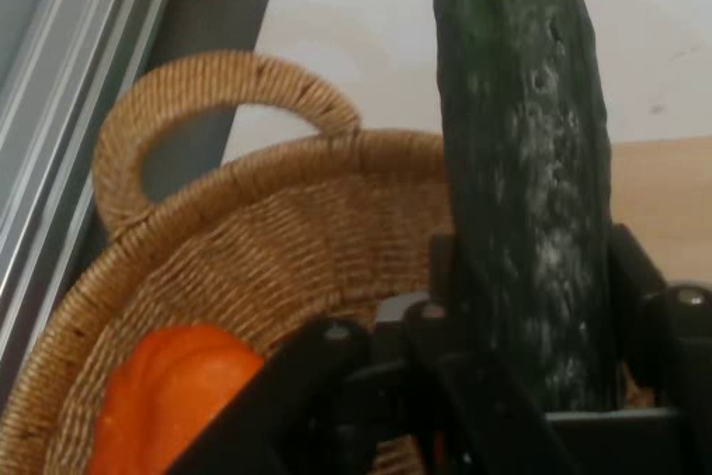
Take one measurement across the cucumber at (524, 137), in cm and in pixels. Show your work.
Physical span ≈ 3.2 cm
Endpoints: (445, 145), (605, 129)
Span in pixels = √((605 - 445)² + (145 - 129)²) = 161 px
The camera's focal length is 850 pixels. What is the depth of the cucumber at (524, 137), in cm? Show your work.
Depth = focal length · physical span / span in pixels = 850 · 3.2 / 161 = 16.9 cm
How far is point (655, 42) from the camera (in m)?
0.415
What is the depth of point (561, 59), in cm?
16.7
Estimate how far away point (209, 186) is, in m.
0.333
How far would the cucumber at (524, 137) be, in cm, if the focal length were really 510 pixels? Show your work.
Depth = focal length · physical span / span in pixels = 510 · 3.2 / 161 = 10.1 cm
